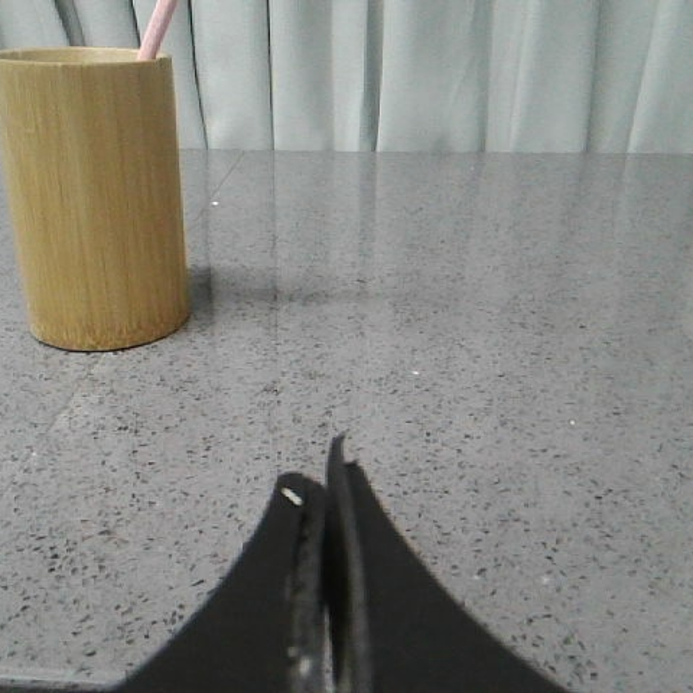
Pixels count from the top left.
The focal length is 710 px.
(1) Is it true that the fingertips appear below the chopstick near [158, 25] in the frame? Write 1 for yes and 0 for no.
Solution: 1
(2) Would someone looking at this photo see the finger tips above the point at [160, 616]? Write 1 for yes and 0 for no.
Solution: 1
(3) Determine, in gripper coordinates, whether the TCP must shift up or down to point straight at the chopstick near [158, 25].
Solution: up
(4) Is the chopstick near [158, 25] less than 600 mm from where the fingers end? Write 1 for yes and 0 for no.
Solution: 1
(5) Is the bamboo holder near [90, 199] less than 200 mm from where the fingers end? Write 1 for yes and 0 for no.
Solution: 0
